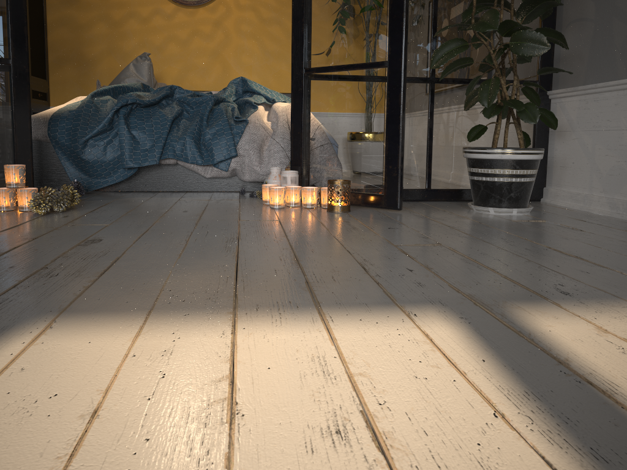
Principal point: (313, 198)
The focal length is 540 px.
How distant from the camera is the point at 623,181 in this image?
2364 mm

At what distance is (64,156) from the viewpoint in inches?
120

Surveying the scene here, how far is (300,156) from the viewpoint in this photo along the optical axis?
9.02 feet

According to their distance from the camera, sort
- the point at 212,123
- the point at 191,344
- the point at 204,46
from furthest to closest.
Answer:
1. the point at 204,46
2. the point at 212,123
3. the point at 191,344

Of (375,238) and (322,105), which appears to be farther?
(322,105)

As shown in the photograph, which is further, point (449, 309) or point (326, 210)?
point (326, 210)

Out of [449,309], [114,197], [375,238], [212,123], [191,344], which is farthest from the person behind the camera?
[212,123]

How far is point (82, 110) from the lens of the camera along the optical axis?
3.08m

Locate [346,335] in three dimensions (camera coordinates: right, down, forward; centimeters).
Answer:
(5, 23, 89)

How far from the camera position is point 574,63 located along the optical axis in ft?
8.91

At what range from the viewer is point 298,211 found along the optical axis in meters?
2.43

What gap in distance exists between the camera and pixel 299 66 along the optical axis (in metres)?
2.71

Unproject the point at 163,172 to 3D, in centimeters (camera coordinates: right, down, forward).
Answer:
(-88, -15, 319)

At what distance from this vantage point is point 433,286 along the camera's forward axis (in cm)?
120

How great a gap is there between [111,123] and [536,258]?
7.88 ft

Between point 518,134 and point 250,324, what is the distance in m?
1.90

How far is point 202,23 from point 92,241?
3983 millimetres

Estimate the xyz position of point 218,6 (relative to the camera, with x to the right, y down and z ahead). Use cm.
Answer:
(-91, -184, 519)

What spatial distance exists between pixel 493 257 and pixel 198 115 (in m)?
2.19

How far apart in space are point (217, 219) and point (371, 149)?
2.61ft

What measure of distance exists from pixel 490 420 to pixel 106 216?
1.88 meters

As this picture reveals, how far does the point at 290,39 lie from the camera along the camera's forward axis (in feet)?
17.4

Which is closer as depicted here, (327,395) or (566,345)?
(327,395)
